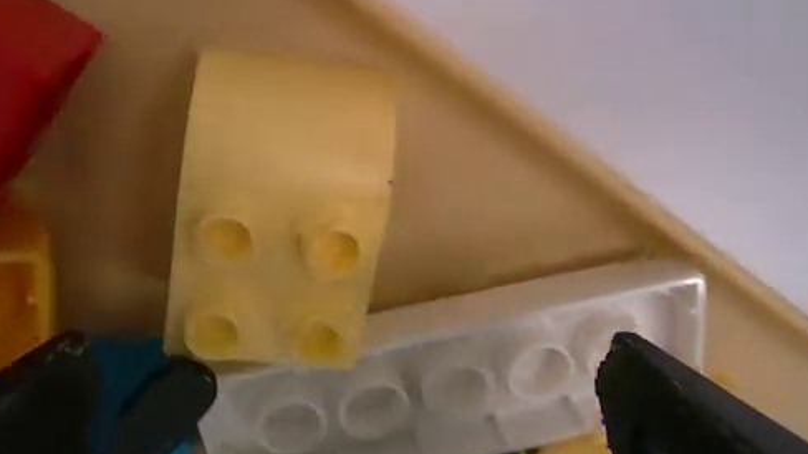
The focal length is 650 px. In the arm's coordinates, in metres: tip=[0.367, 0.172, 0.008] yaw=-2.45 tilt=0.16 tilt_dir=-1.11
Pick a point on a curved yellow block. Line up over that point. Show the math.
Curved yellow block: at (282, 212)
Where the gripper would land: (344, 328)
Offset right in the image ≈ -0.009 m
Offset up in the image ≈ 0.020 m
Image right, in the arm's axes = (cos(yaw), sin(yaw)) = (cos(-2.45), sin(-2.45)) = (-0.770, -0.638)
Image up, in the arm's axes = (-sin(yaw), cos(yaw)) = (0.638, -0.770)
Move = offset right * image right + offset up * image up = -0.009 * (-0.770, -0.638) + 0.020 * (0.638, -0.770) = (0.020, -0.010) m
Goal = tip + move = (0.367, 0.172) + (0.020, -0.010) = (0.387, 0.162) m
Length of the move = sqrt(0.020^2 + (-0.010)^2) = 0.022 m
Lined up before the move (within 0.02 m)? 0.022 >= 0.02, so no
